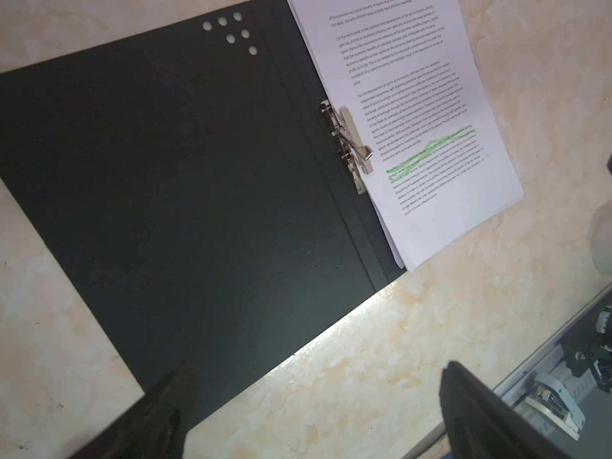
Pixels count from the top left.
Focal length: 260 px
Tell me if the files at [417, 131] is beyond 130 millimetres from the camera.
Yep
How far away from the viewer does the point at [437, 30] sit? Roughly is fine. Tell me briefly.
Close to 307 millimetres.
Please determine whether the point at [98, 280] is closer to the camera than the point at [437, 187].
Yep
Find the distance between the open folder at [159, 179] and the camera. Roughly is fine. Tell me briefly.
Looks like 231 millimetres.
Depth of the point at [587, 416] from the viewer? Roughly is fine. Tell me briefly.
Maybe 409 millimetres.
